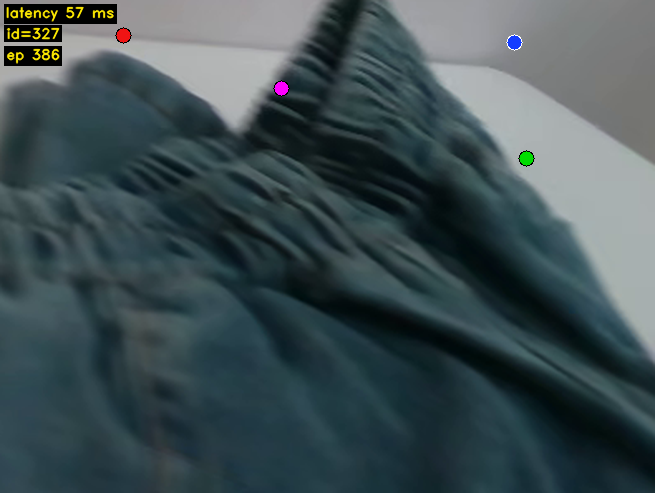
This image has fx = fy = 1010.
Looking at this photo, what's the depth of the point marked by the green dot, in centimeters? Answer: 54.9
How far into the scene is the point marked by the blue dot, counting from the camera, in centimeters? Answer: 70.7
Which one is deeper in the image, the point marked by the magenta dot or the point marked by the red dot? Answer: point marked by the red dot
